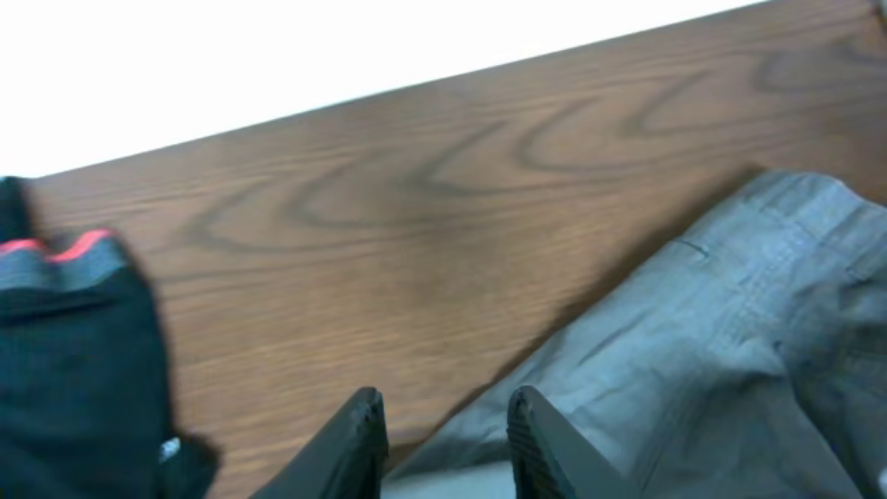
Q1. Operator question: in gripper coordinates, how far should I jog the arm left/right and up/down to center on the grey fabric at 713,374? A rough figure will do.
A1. Shift 18 cm right and 13 cm down.

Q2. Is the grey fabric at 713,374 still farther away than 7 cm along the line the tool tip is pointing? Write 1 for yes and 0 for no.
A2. 1

